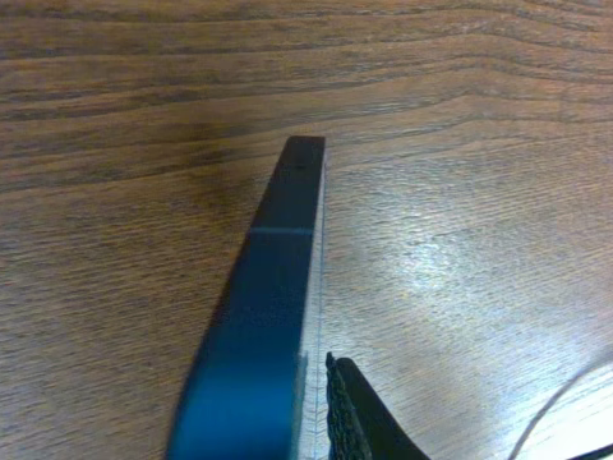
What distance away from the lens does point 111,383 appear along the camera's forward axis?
4.27 inches

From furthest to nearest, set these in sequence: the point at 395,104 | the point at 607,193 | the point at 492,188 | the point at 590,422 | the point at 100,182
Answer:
the point at 590,422
the point at 607,193
the point at 492,188
the point at 395,104
the point at 100,182

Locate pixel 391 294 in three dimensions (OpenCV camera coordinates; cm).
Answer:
(2.9, 2.2, 14.0)

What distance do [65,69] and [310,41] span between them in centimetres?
5.5

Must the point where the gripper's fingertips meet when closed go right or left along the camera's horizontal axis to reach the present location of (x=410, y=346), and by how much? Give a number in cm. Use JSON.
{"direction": "right", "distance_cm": 3.8}

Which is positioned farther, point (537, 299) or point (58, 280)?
point (537, 299)

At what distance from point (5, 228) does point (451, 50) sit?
0.123 meters

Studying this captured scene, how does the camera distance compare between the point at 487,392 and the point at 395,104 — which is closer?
the point at 395,104

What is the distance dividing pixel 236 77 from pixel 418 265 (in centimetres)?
8.5

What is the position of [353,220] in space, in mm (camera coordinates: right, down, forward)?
(14, -3, 125)

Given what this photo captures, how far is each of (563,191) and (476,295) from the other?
55 mm

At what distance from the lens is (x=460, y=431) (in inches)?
7.21

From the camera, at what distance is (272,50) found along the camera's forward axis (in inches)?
3.93

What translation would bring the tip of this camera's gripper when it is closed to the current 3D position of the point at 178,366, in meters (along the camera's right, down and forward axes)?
(-0.036, 0.004, 0.020)

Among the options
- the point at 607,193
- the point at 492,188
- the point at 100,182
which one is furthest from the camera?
the point at 607,193

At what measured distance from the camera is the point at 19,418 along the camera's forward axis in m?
0.101

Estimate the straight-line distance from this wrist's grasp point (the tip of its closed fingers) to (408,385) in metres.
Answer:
0.078

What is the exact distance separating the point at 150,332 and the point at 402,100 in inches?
3.73

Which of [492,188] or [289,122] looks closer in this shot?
[289,122]

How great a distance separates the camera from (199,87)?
0.096m

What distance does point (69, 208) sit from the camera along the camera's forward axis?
92 millimetres

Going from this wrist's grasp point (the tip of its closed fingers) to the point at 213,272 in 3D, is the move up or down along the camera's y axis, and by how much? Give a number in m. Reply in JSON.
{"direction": "up", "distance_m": 0.022}

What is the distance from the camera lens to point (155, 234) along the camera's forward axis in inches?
4.00

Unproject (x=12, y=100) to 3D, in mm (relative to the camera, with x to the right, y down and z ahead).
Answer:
(-58, -26, 82)

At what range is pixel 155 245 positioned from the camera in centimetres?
10.2

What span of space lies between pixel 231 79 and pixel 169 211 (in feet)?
0.114

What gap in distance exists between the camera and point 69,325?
0.327ft
